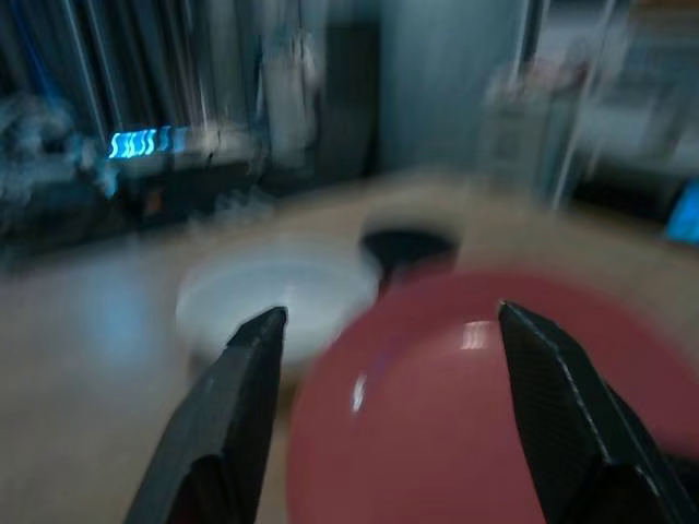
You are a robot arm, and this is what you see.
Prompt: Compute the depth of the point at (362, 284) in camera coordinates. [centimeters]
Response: Its depth is about 35.8 centimeters.

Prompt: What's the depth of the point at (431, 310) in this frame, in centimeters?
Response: The point at (431, 310) sits about 27.8 centimeters away.

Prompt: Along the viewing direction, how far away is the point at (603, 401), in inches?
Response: I'd say 2.8 inches.

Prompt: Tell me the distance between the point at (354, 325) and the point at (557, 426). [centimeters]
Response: Around 19.0 centimeters.

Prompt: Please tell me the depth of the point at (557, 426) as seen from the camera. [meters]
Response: The depth is 0.077 meters.

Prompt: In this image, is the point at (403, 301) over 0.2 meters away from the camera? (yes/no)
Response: yes

